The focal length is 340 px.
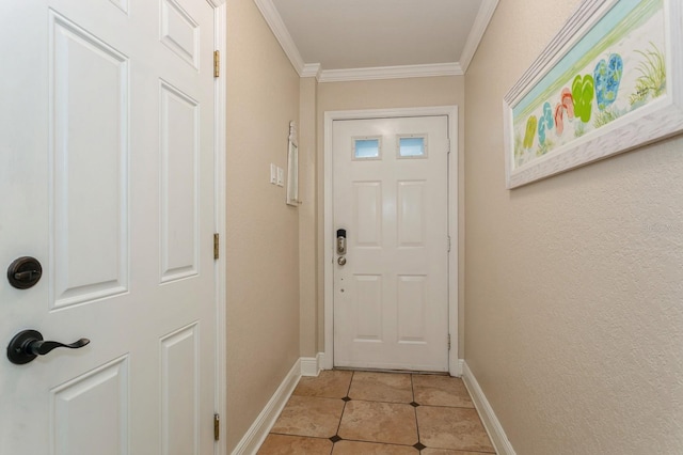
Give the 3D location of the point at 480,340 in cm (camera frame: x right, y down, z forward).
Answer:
(90, 72, 218)

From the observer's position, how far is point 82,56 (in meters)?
0.82

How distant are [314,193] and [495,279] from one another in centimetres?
147

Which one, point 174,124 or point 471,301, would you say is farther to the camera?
point 471,301

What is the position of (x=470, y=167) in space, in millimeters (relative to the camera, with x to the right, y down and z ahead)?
(950, -445, 2496)

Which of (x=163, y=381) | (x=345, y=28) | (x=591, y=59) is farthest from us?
(x=345, y=28)

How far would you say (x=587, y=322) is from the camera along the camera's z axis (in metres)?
0.98

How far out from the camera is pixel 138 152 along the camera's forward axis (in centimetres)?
100

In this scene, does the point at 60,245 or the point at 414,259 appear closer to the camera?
the point at 60,245

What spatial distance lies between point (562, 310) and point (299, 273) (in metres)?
1.91

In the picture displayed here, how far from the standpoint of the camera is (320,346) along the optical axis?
9.18 feet

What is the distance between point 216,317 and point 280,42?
5.89ft

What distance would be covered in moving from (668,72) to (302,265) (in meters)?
2.34

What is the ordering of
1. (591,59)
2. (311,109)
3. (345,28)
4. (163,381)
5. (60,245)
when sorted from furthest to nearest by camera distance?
1. (311,109)
2. (345,28)
3. (163,381)
4. (591,59)
5. (60,245)

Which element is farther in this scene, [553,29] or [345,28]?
[345,28]

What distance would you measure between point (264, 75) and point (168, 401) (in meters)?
1.69

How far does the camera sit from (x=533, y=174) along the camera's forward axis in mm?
1323

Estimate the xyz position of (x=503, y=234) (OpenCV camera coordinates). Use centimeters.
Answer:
(83, 4, 174)

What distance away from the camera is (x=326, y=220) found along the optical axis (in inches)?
109

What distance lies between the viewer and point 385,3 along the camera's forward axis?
1954 millimetres

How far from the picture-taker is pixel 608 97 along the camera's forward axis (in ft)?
2.81

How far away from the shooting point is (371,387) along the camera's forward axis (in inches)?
97.7

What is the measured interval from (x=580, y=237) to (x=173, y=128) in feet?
4.46
